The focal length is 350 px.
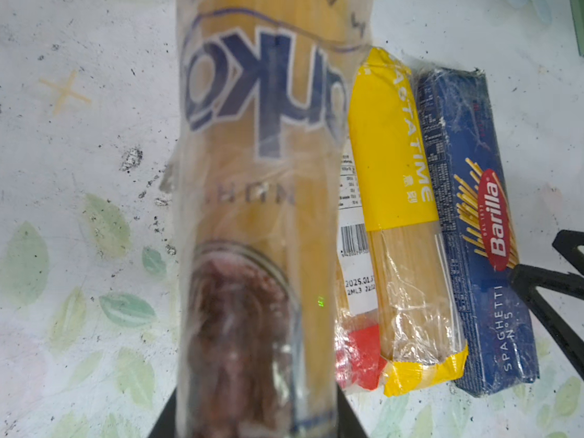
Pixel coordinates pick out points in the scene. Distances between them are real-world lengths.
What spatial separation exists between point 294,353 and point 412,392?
0.990ft

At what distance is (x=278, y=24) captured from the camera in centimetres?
6.3

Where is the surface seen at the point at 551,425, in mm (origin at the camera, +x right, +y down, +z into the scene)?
(260, 194, 401)

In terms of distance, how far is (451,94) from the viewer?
326 mm

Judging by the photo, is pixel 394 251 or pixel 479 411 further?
pixel 479 411

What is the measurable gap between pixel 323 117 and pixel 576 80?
1.887 ft

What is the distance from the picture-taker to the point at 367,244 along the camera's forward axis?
0.27m

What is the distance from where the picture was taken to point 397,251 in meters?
0.29

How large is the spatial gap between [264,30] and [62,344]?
22.6 centimetres

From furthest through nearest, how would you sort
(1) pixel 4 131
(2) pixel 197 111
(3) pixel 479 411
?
(3) pixel 479 411, (1) pixel 4 131, (2) pixel 197 111

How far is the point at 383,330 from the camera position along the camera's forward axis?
28.7cm

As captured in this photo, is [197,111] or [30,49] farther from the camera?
[30,49]

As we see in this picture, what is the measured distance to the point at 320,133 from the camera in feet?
0.22

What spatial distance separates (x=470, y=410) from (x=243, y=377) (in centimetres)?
36.3

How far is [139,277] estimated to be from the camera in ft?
0.76

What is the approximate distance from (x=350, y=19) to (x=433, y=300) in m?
0.26

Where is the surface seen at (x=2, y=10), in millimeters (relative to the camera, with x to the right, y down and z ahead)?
(-189, -128, 204)

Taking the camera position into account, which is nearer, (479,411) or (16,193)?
(16,193)

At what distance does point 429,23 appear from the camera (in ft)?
1.24

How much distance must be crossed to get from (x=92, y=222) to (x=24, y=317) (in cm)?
6.4

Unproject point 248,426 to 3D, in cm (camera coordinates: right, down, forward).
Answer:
(-0.8, 3.3, 6.2)

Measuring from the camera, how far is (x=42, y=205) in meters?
0.21

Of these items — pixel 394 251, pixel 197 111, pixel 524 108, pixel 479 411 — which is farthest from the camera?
pixel 524 108
